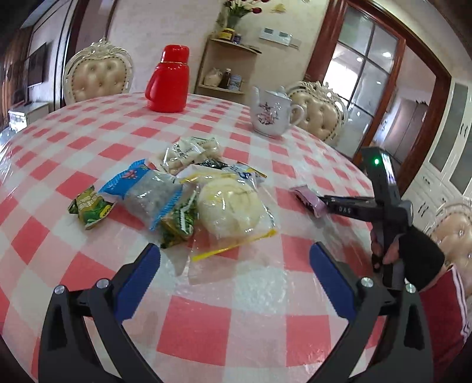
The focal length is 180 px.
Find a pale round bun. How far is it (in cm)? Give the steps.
Location: (232, 209)
Endpoints: (213, 180), (244, 235)
Size in pixels = sqrt((244 - 213)**2 + (235 - 180)**2) = 63 px
True size ~ 6.7 cm
Distance from the camera = focal length * true size / size in pixels = 180 * 6.7 / 63 = 19.1 cm
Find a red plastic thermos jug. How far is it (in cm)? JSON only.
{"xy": [168, 85], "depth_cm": 46.7}
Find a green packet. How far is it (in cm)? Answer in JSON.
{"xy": [91, 206], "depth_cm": 15.7}
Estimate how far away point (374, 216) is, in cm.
18.6
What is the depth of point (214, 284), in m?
0.16
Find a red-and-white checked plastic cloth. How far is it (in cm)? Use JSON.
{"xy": [235, 315], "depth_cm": 13.8}
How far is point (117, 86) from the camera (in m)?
0.89
